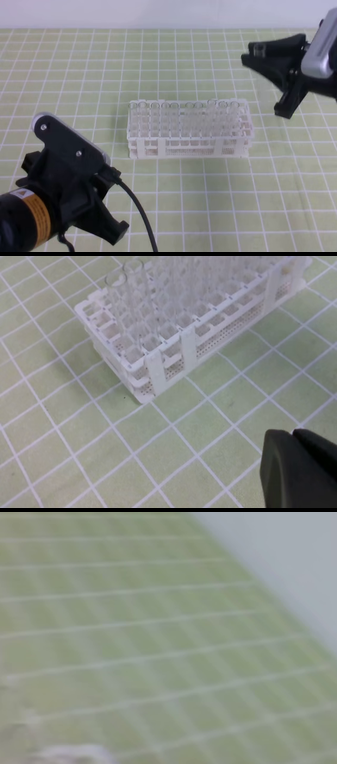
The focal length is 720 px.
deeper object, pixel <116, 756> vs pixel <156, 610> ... Pixel <156, 610>.
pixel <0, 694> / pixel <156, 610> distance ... 209 mm.
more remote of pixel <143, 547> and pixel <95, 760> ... Pixel <143, 547>.
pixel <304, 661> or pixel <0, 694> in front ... Pixel <0, 694>.
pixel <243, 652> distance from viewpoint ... 672 mm.
